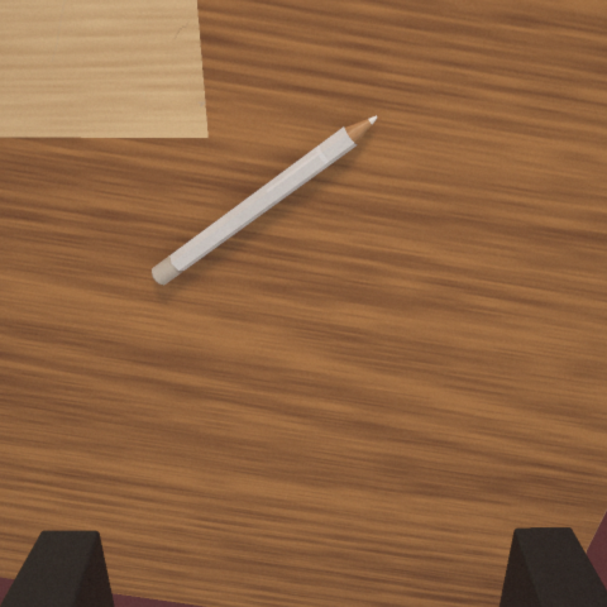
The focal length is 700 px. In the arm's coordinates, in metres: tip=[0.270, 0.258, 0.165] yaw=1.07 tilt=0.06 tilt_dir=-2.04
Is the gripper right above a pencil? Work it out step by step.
Pencil: pixel (262, 200)
Going straight down, the gripper lands at: (332, 180)
Offset right in the image ≈ -0.030 m
Offset up in the image ≈ -0.007 m
Image right, in the arm's axes = (cos(yaw), sin(yaw)) = (cos(1.07), sin(1.07)) = (0.480, 0.877)
Image up, in the arm's axes = (-sin(yaw), cos(yaw)) = (-0.877, 0.480)
Move = offset right × image right + offset up × image up = -0.030 × (0.480, 0.877) + (-0.007) × (-0.877, 0.480) = (-0.008, -0.030) m
New position = tip + move = (0.270, 0.258) + (-0.008, -0.030) = (0.262, 0.228) m
Distance to move = √((-0.008)² + (-0.030)²) = 0.031 m
Lined up (within 0.02 m)? 0.031 ≥ 0.02, so no
